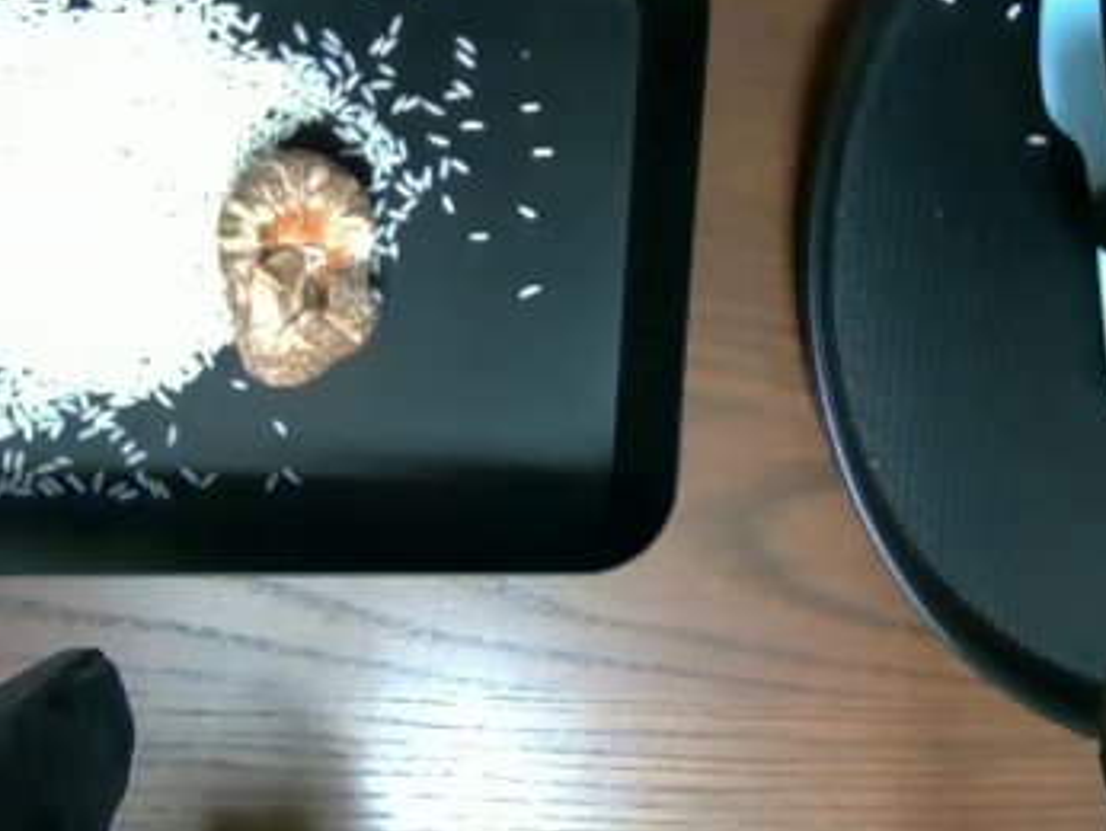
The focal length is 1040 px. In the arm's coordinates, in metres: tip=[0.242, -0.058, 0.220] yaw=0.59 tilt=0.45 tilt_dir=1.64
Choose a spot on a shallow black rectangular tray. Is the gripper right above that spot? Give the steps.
Shallow black rectangular tray: at (487, 439)
Spot straight below the gripper: (443, 390)
Error right in the image: about 0.014 m
Error up in the image: about -0.015 m
Image right, in the arm's axes = (cos(yaw), sin(yaw)) = (cos(0.59), sin(0.59)) = (0.831, 0.556)
Image up, in the arm's axes = (-sin(yaw), cos(yaw)) = (-0.556, 0.831)
Move = error right * image right + error up * image up = 0.014 * (0.831, 0.556) + (-0.015) * (-0.556, 0.831) = (0.020, -0.005) m
Goal = tip + move = (0.242, -0.058) + (0.020, -0.005) = (0.262, -0.063) m
Distance to move = sqrt(0.020^2 + (-0.005)^2) = 0.021 m
Lined up (within 0.02 m)? 0.021 >= 0.02, so no
